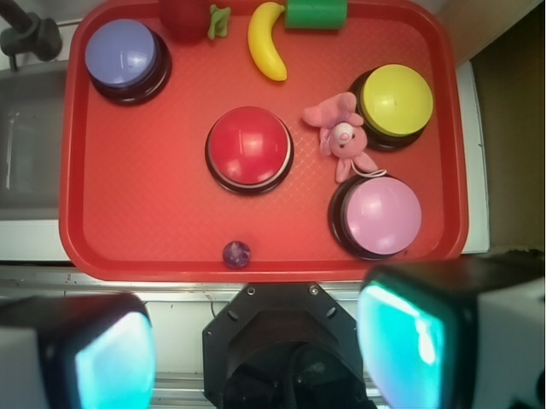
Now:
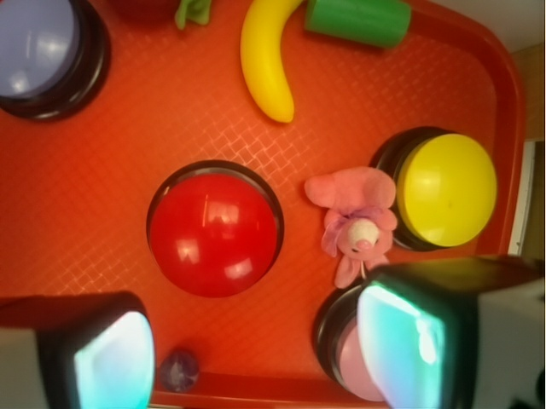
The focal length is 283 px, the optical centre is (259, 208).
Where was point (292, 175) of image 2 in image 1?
[293, 113]
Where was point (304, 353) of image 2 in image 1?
[325, 238]
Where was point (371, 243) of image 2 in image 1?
[349, 135]
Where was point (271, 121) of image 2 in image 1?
[273, 81]
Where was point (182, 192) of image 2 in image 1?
[226, 119]
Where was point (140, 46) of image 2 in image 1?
[188, 54]
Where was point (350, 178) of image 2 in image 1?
[328, 101]
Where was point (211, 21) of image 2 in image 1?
[228, 34]
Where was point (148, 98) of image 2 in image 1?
[197, 82]
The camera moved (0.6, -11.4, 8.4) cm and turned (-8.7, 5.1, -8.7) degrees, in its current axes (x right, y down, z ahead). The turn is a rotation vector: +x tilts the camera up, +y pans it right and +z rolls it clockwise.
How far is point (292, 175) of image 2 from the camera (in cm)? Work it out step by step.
Same point in image 1: (293, 113)
Lens distortion: small
Corrected for the turn = (293, 113) rotated by (8.7, -5.1, 8.7) degrees = (287, 68)
Disparity in y = 68 - 175 = -107 px
Pixels from centre = 68 - 208 = -140 px
Depth = (focal length * move down - pixels from centre * move ahead) / disparity = (283 * (-11.4) - (-140) * 8.4) / (-107) = (-3226.2 - (-1176)) / (-107) = -2050.2 / (-107) = 19.2 cm
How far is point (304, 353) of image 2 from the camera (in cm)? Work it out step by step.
Same point in image 1: (325, 238)
Lens distortion: small
Corrected for the turn = (325, 238) rotated by (8.7, -5.1, 8.7) degrees = (297, 202)
Disparity in y = 202 - 353 = -151 px
Pixels from centre = 202 - 208 = -6 px
Depth = (focal length * move down - pixels from centre * move ahead) / disparity = (283 * (-11.4) - (-6) * 8.4) / (-151) = (-3226.2 - (-50.4)) / (-151) = -3175.8 / (-151) = 21.0 cm
